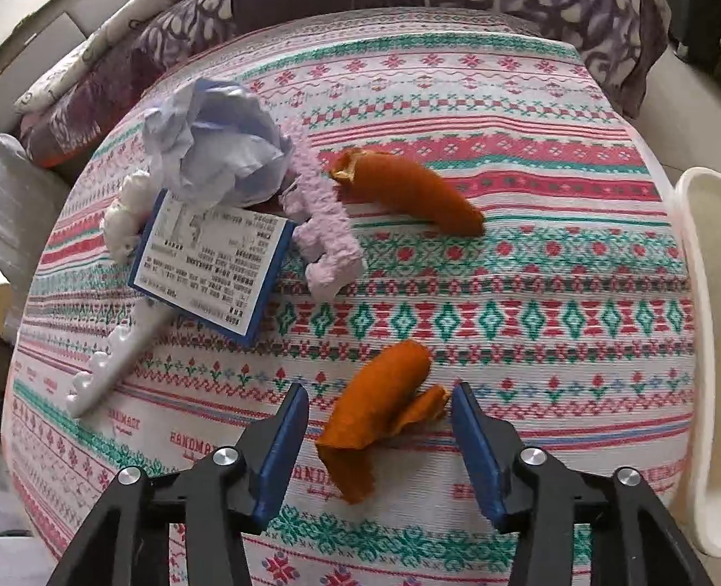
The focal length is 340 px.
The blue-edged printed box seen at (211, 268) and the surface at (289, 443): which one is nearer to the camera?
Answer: surface at (289, 443)
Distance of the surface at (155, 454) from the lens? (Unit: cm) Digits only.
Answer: 14.6
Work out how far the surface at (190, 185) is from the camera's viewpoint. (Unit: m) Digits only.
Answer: 0.123
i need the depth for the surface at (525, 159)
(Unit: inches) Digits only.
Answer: 5.9
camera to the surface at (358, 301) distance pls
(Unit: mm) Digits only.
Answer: 147
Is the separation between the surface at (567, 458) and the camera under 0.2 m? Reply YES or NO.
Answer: YES.
